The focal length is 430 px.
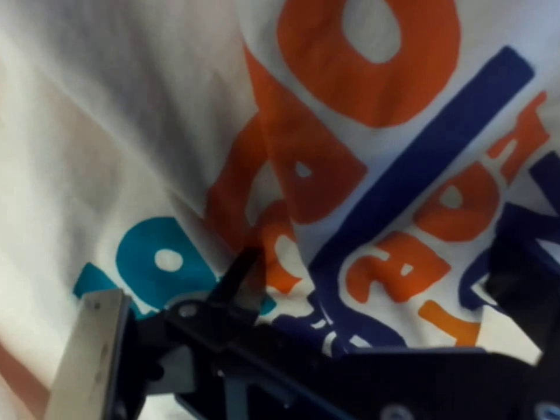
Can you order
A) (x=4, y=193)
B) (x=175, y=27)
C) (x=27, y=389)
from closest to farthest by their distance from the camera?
(x=175, y=27), (x=4, y=193), (x=27, y=389)

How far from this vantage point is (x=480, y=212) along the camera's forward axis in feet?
0.475

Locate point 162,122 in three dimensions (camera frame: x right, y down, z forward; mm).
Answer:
(-36, -27, 135)

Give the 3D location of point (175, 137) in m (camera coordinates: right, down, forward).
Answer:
(-0.033, -0.023, 0.137)

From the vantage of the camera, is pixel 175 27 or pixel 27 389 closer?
pixel 175 27

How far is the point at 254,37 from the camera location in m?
0.120

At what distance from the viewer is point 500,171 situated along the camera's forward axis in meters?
0.137

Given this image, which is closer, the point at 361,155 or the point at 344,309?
the point at 361,155

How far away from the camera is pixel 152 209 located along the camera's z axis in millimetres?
152

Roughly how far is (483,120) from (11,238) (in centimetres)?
16.2

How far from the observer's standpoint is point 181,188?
145 mm

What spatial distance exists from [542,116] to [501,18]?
3.6 cm

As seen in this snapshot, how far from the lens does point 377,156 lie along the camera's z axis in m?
0.135

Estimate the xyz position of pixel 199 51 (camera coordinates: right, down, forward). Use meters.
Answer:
(-0.023, -0.046, 0.124)

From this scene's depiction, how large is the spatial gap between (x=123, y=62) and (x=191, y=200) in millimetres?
48

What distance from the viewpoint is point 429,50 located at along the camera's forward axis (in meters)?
0.119

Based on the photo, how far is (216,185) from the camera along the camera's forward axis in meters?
0.148

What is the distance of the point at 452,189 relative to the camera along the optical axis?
5.54 inches

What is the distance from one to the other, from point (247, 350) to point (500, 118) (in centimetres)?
10.0

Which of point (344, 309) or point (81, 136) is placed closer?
point (81, 136)

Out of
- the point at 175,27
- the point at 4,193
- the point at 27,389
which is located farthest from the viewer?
the point at 27,389
